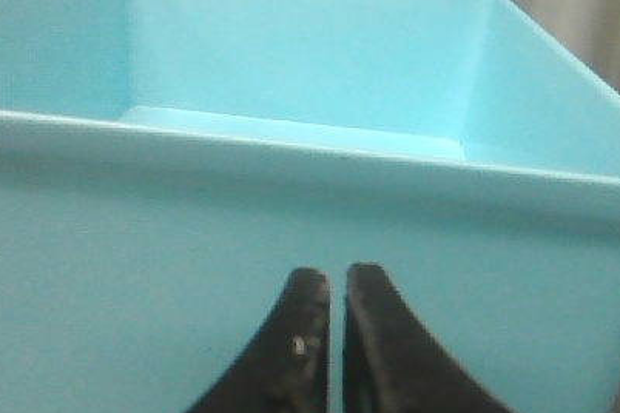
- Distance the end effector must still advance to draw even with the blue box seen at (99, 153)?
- about 7.9 cm
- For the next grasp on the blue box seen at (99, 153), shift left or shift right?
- left
